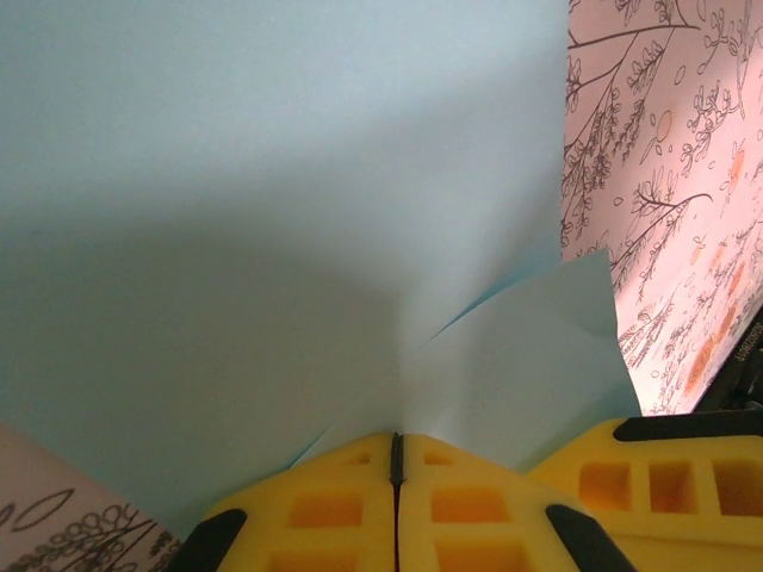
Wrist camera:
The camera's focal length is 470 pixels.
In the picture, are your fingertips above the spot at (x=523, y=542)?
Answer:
yes
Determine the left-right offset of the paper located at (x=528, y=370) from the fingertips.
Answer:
right 3.0 cm
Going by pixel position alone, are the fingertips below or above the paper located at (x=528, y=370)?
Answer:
below
